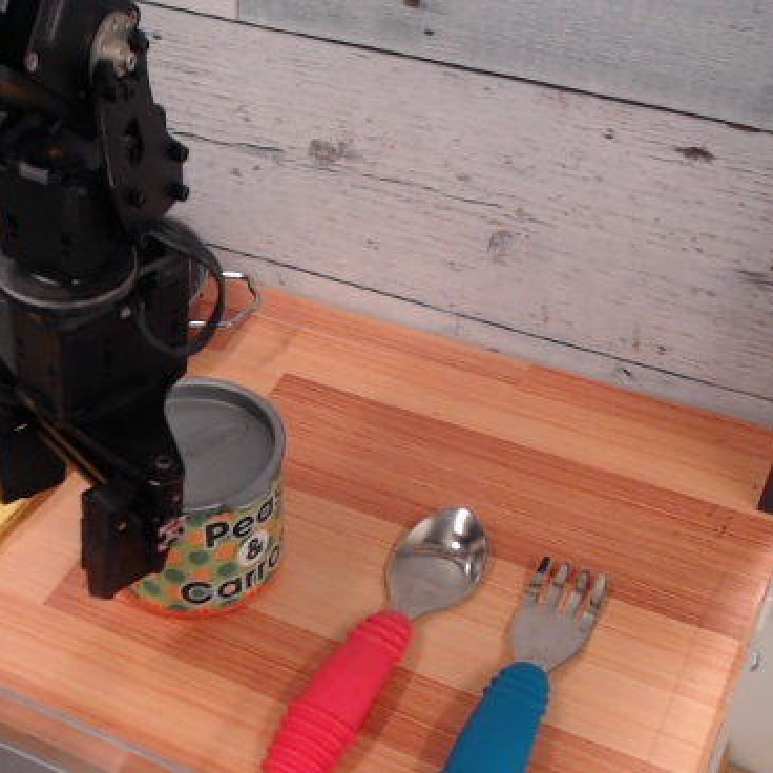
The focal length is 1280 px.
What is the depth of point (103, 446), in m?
0.37
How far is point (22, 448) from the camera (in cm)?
42.9
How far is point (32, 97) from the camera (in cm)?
28.4
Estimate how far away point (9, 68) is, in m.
0.27
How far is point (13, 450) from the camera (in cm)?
42.7
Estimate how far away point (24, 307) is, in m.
0.36
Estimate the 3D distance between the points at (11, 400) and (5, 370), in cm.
1.0
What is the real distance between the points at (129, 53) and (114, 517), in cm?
13.1
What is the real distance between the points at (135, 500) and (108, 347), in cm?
4.5
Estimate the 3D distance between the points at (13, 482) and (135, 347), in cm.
8.6
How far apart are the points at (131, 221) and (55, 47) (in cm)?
6.5
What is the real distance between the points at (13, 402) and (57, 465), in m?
0.04
